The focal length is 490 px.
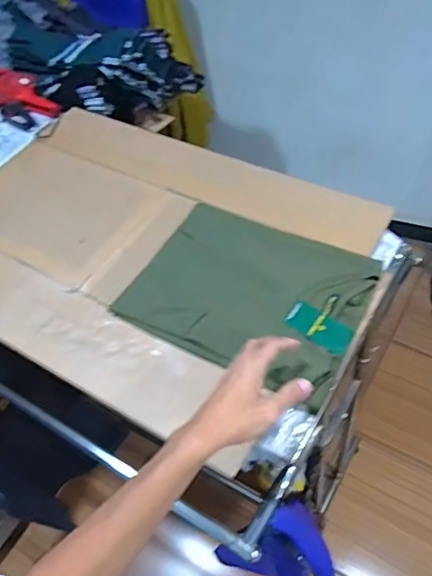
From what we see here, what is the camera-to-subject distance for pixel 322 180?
2.22 m

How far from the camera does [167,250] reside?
0.83 meters

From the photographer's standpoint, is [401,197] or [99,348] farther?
[401,197]

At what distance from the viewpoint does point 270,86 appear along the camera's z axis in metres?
2.09

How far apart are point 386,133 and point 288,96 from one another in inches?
17.37

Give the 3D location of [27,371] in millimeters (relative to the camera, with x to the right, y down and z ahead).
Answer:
(-446, 201, 1196)

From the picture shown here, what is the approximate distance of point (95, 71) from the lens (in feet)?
4.06

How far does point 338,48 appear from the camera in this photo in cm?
194.4

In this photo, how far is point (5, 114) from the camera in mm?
1167

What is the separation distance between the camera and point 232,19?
76.23 inches

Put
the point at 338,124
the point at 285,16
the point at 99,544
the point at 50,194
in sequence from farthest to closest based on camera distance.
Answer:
1. the point at 338,124
2. the point at 285,16
3. the point at 50,194
4. the point at 99,544

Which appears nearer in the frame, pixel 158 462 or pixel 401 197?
pixel 158 462

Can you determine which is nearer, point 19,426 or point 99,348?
point 99,348

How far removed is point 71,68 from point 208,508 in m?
1.20

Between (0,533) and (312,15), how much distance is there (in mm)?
2098

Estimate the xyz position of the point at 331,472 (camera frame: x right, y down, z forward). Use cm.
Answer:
(36.2, 57.7, 146.5)

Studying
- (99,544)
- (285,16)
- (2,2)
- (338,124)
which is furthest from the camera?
(338,124)

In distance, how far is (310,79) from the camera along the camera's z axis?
203.7 centimetres

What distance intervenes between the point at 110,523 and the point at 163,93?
1.19 meters

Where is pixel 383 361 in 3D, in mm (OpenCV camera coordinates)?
(652, 286, 1830)

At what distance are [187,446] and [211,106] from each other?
6.360 feet

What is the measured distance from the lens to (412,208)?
79.17 inches

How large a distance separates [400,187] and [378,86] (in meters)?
0.41
